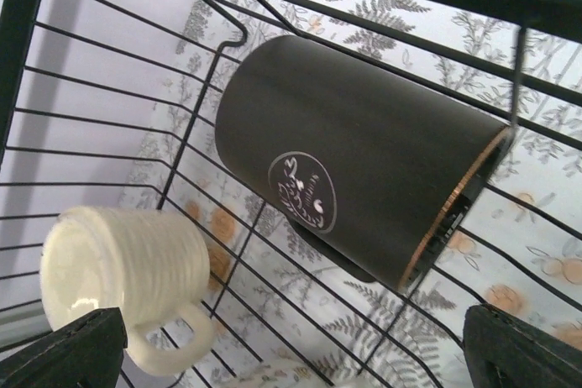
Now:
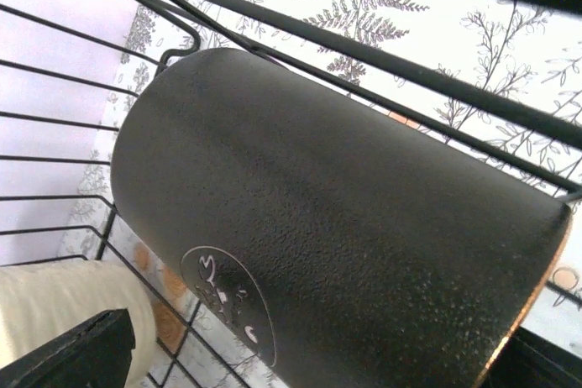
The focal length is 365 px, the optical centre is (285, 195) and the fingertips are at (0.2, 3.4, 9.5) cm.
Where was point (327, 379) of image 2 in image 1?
[368, 220]
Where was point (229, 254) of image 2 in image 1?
[307, 154]
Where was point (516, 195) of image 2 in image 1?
[477, 118]
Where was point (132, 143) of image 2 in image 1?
[232, 100]
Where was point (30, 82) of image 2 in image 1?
[112, 62]
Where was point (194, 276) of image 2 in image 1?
[279, 176]
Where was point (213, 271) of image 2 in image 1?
[295, 168]
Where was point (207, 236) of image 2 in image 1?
[293, 142]
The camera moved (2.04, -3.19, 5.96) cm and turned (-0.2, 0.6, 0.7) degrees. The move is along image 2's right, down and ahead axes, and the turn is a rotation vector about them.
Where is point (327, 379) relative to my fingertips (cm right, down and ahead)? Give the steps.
Match in image 1: (368, 220)
Lens distortion: small
Without the rotation = (368, 220) rotated by (0.2, -0.6, -0.7) degrees = (364, 218)
Shift in y = 218 - 379 = -161 px
Pixels from centre = 218 - 195 = 23 px
Depth = (focal length * move down - pixels from centre * move ahead) / shift = (365 * (-3.19) - 23 * 5.96) / (-161) = (-1164.35 - 137.08) / (-161) = -1301.43 / (-161) = 8.1 cm
Right of the camera = (x - centre x) * depth / focal length = (327 - 285) * 8.1 / 365 = 0.9 cm
Down from the camera = (y - centre y) * depth / focal length = (379 - 195) * 8.1 / 365 = 4.1 cm
From the fingertips = (right, down, depth) - fingertips = (0.9, 4.1, 8.1) - (0.2, 3.4, 9.5) = (0.7, 0.7, -1.4) cm
Between the fingers? yes
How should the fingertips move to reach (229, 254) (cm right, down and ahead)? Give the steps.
Match in image 1: (307, 154)
Lens distortion: small
Without the rotation = (307, 154) rotated by (0.2, -0.6, -0.7) degrees = (303, 152)
Shift in y = 152 - 254 = -102 px
Pixels from centre = 152 - 195 = -43 px
Depth = (focal length * move down - pixels from centre * move ahead) / shift = (365 * (-3.19) - (-43) * 5.96) / (-102) = (-1164.35 - (-256.28)) / (-102) = -908.07 / (-102) = 8.9 cm
Right of the camera = (x - centre x) * depth / focal length = (229 - 285) * 8.9 / 365 = -1.4 cm
Down from the camera = (y - centre y) * depth / focal length = (254 - 195) * 8.9 / 365 = 1.4 cm
From the fingertips = (right, down, depth) - fingertips = (-1.4, 1.4, 8.9) - (0.2, 3.4, 9.5) = (-1.6, -2.0, -0.6) cm
Between the fingers? no
